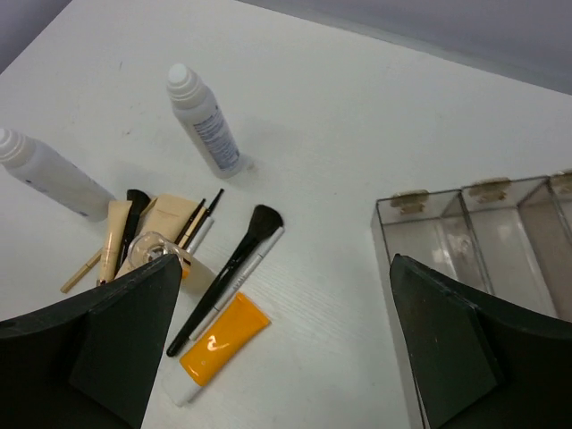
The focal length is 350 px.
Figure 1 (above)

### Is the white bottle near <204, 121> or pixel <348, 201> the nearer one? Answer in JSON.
{"value": "white bottle near <204, 121>"}

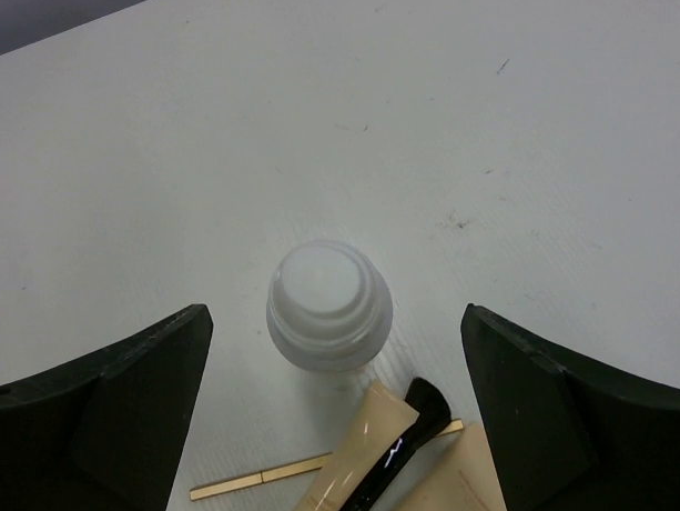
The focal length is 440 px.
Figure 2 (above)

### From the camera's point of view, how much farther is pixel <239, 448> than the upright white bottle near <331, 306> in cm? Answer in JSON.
{"value_cm": 13.1}

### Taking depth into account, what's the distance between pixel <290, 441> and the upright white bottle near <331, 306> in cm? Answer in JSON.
{"value_cm": 16.2}

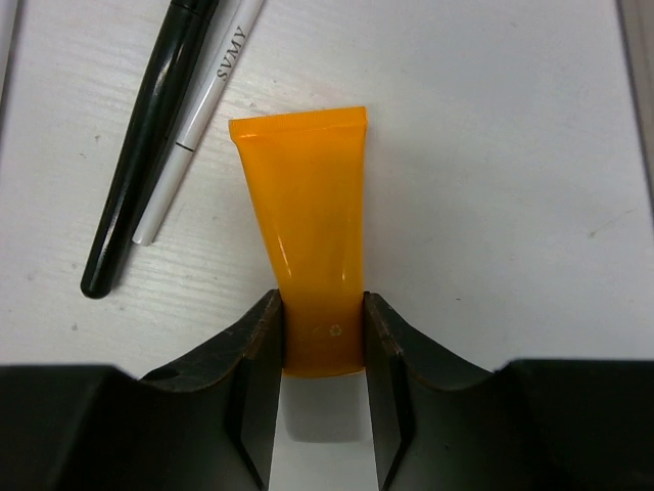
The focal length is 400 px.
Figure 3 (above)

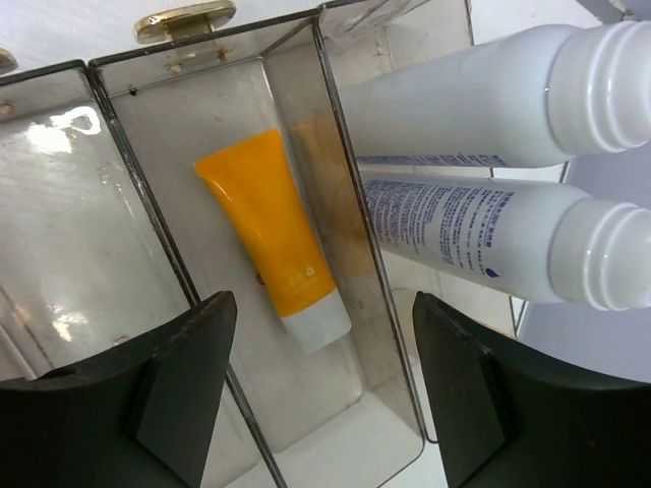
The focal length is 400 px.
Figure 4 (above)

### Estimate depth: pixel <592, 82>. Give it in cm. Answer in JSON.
{"value_cm": 9.9}

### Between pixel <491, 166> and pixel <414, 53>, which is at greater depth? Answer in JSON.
{"value": "pixel <414, 53>"}

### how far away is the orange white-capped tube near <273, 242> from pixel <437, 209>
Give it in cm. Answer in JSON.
{"value_cm": 8.1}

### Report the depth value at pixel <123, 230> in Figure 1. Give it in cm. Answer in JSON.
{"value_cm": 41.1}

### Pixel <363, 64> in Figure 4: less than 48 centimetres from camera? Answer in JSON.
{"value": true}

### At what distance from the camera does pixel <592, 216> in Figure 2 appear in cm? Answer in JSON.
{"value_cm": 28.6}

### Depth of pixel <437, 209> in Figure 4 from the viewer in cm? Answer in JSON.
{"value_cm": 16.1}

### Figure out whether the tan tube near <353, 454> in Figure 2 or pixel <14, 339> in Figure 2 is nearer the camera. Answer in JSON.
{"value": "tan tube near <353, 454> in Figure 2"}

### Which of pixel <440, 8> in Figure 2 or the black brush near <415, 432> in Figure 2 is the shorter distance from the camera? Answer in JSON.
{"value": "black brush near <415, 432> in Figure 2"}

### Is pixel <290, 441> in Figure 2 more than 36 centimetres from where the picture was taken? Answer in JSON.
{"value": false}

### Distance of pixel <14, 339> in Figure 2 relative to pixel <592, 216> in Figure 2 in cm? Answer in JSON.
{"value_cm": 37.6}

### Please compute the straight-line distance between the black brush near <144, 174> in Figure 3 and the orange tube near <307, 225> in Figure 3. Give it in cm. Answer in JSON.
{"value_cm": 6.2}

